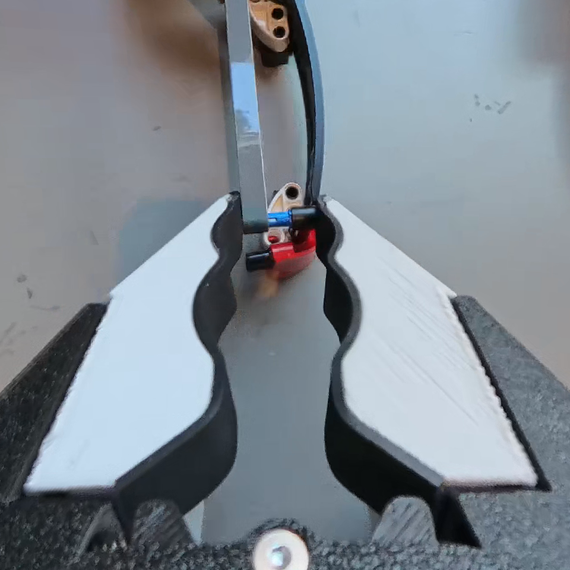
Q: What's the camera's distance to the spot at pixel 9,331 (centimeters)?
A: Approximately 16.5 cm
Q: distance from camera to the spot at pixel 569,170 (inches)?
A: Approximately 8.2 in
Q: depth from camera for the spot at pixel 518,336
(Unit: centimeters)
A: Approximately 19.1 cm
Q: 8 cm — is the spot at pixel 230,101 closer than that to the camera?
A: Nope
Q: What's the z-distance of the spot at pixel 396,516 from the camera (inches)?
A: Approximately 2.4 in
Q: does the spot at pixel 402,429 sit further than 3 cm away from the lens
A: Yep
